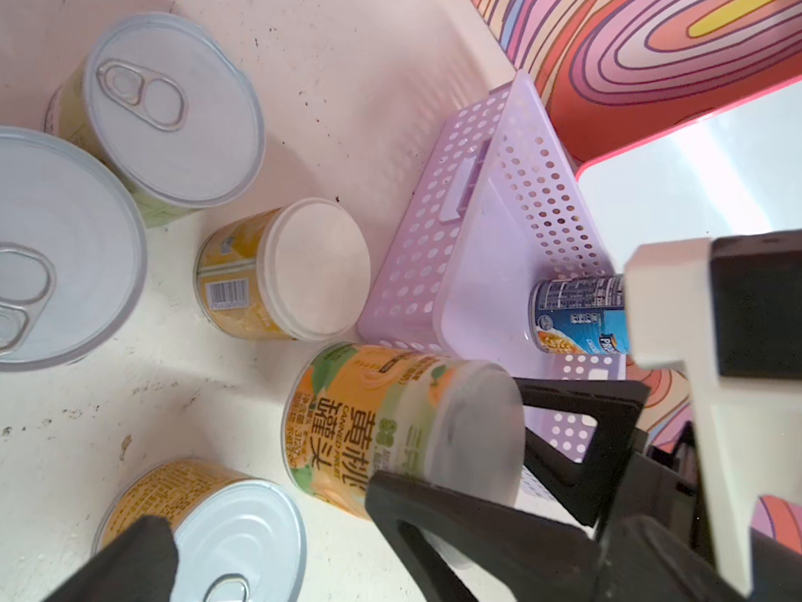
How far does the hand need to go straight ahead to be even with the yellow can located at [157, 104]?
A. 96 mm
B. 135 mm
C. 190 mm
B. 135 mm
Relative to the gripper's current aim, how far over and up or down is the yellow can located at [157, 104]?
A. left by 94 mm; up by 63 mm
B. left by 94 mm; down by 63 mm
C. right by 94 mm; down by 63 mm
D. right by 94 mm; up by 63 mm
A. left by 94 mm; up by 63 mm
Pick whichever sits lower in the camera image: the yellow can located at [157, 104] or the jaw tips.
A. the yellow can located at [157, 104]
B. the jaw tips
B. the jaw tips
